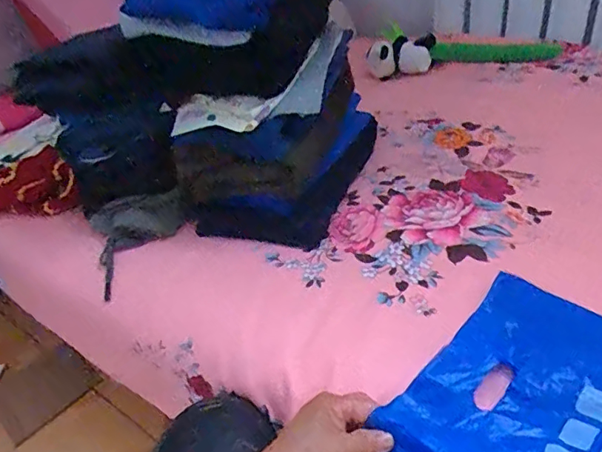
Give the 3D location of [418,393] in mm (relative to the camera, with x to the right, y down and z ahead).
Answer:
(103, 146, 445)

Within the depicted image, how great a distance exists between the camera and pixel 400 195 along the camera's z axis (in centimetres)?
68.4

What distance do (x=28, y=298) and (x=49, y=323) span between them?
10.9 cm

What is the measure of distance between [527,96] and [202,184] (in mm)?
554

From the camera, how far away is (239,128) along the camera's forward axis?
608 millimetres

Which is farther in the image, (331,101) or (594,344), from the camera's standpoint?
(331,101)

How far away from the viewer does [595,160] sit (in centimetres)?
70.8

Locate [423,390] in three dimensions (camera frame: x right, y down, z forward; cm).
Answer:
(10.8, 14.4, 44.6)

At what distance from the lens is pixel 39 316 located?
1145mm

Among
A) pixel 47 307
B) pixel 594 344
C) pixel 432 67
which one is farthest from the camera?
pixel 47 307

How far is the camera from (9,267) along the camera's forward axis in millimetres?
991

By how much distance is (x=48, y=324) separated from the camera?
1178mm

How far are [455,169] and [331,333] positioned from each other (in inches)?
13.08

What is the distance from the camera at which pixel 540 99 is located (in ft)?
2.703

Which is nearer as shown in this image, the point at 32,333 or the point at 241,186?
the point at 241,186

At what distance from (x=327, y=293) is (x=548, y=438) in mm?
261

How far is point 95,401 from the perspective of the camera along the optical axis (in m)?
1.051

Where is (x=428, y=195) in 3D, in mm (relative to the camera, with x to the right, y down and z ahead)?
(171, -40, 683)

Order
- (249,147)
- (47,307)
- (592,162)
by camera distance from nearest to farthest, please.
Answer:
(249,147), (592,162), (47,307)

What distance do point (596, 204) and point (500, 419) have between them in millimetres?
351

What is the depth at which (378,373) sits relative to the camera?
0.502 meters

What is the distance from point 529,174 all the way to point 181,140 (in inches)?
18.53

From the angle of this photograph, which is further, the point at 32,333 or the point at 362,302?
the point at 32,333
